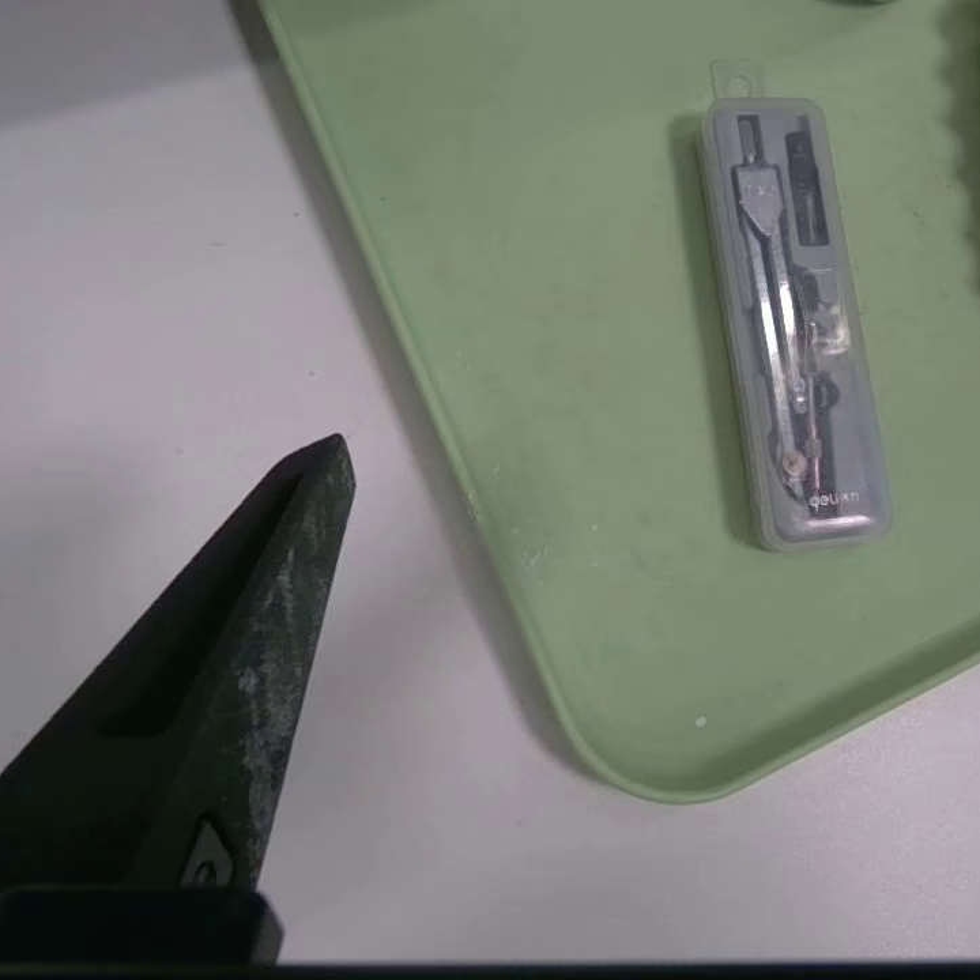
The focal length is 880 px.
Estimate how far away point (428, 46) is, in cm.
23.9
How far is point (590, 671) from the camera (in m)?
0.222
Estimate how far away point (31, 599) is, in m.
0.202
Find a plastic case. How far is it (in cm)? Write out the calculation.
Location: (810, 426)
Opposite edges: (754, 98), (829, 544)
Apparent size = √((829 − 754)² + (544 − 98)²) = 452 px
True size ≈ 12.4 cm
Distance from the camera = focal length × true size ÷ apparent size = 880 × 12.4 ÷ 452 = 24.1 cm
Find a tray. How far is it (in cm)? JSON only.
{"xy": [502, 110], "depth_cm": 24.0}
